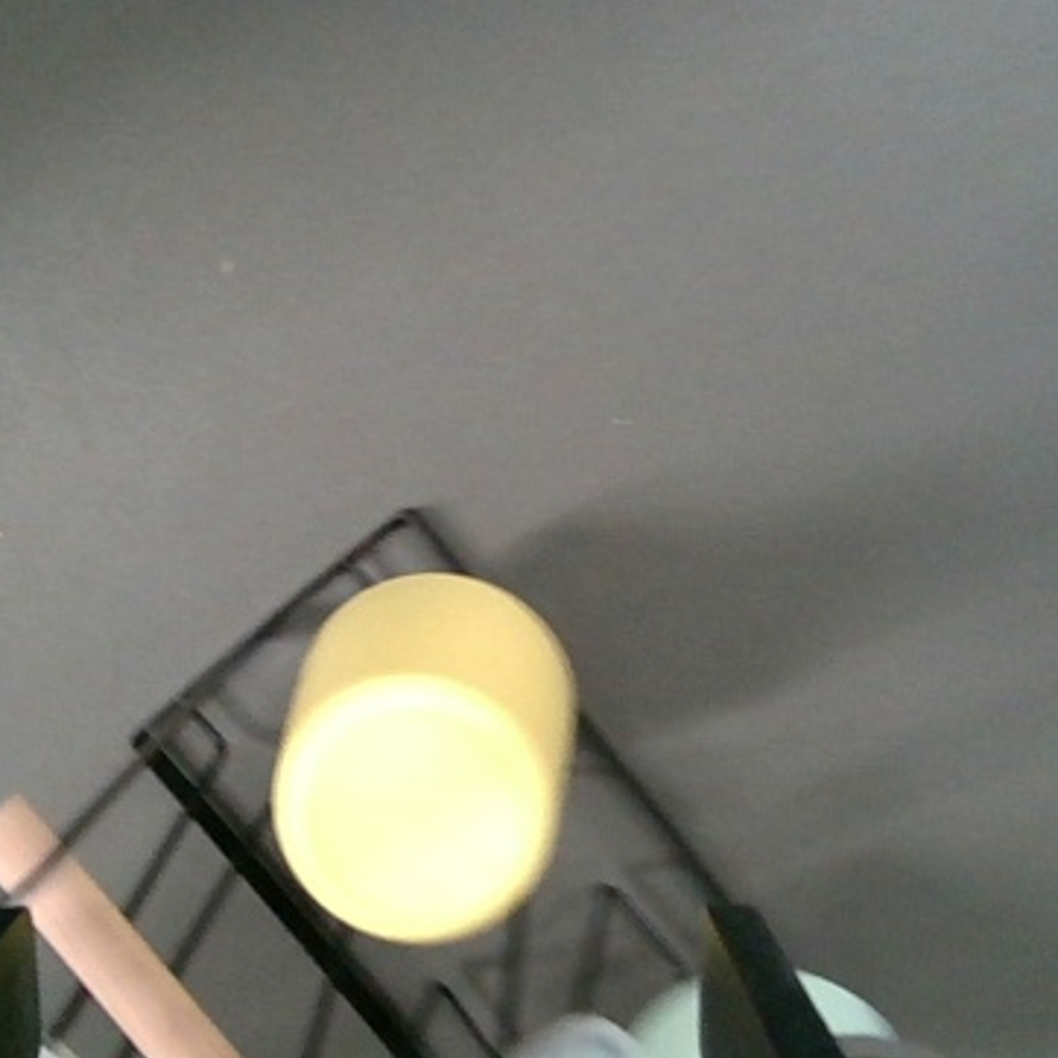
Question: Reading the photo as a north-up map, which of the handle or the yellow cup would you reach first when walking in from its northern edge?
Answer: the yellow cup

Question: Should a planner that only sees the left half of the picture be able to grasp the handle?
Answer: yes

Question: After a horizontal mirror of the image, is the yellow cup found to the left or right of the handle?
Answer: left

